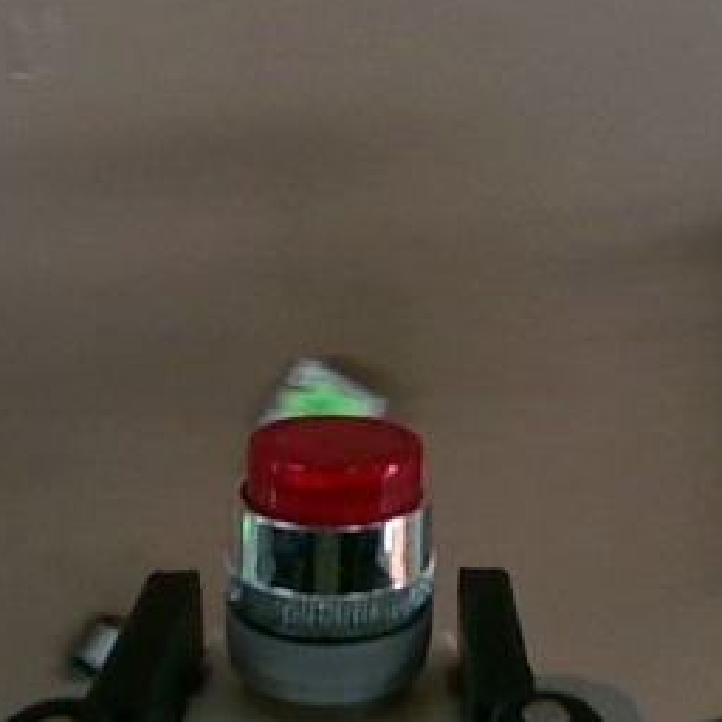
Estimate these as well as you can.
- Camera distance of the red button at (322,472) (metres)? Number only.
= 0.14
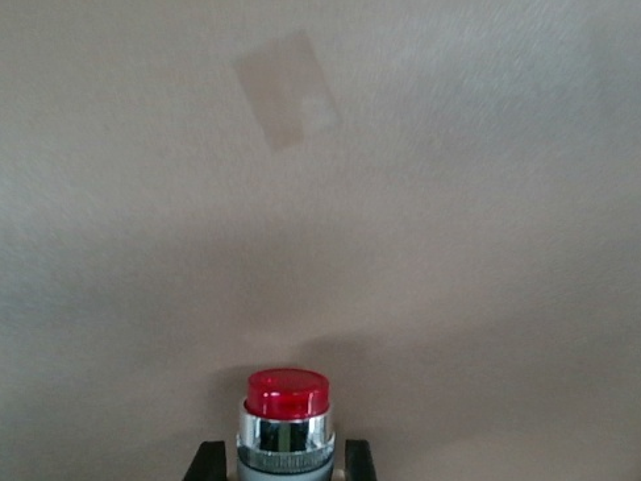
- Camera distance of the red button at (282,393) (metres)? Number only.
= 0.14
